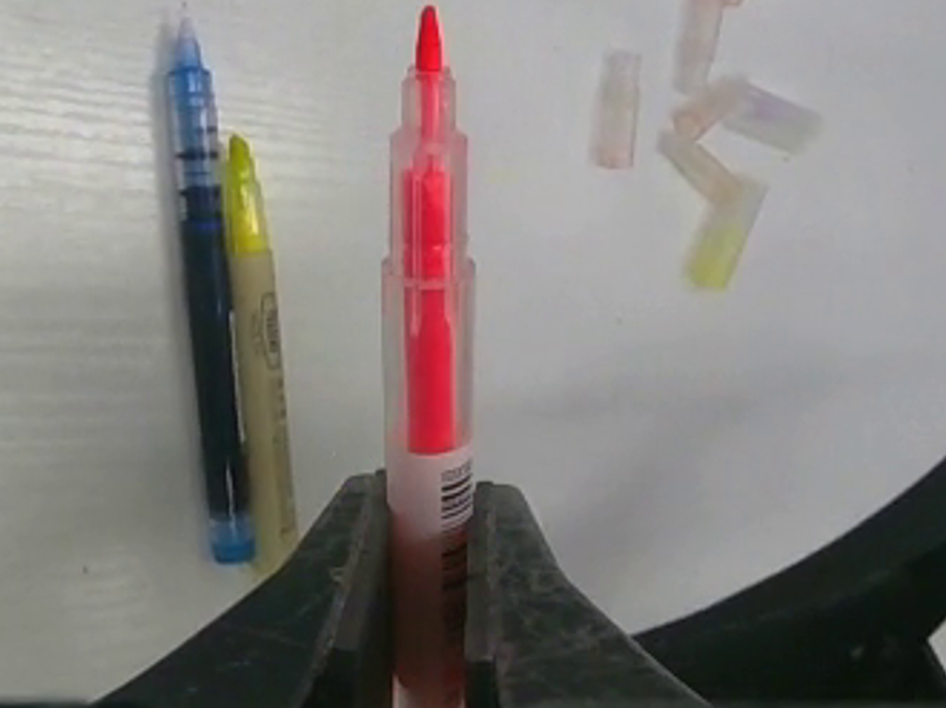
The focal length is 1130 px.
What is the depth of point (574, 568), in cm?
34.3
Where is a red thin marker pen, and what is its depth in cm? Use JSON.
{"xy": [425, 268], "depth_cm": 12.5}
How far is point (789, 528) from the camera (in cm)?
42.1
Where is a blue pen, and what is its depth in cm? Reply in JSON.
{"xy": [190, 107], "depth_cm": 23.9}
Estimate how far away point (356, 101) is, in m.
0.27
